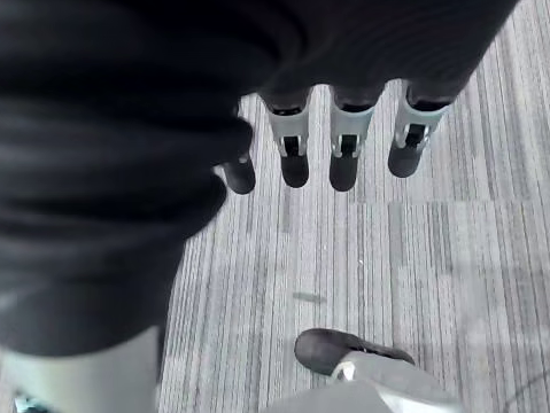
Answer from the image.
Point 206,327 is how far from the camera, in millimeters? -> 628
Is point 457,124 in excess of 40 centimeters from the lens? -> yes
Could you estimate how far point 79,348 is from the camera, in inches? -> 2.8
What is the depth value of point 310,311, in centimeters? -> 61.0
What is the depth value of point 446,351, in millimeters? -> 559
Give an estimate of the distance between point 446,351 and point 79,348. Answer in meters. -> 0.612
